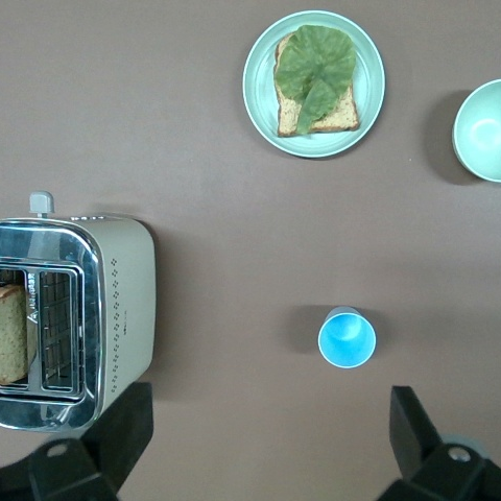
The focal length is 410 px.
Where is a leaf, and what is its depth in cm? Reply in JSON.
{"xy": [316, 67], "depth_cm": 55.9}
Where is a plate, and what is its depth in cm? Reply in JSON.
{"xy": [260, 99], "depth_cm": 58.3}
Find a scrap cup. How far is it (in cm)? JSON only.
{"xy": [347, 339], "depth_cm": 60.9}
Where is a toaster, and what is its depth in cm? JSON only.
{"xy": [84, 268], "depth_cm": 44.8}
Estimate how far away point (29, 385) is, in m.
0.47
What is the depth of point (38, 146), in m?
0.61
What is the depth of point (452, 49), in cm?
57.7
